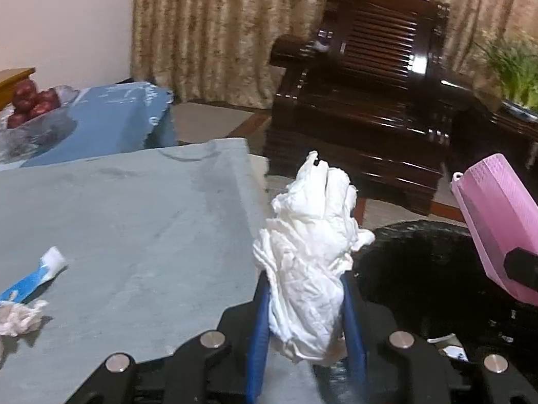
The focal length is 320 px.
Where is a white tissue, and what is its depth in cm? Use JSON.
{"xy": [305, 247], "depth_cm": 11.9}
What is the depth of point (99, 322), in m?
0.25
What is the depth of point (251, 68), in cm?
203.2
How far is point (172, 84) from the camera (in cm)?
215.8
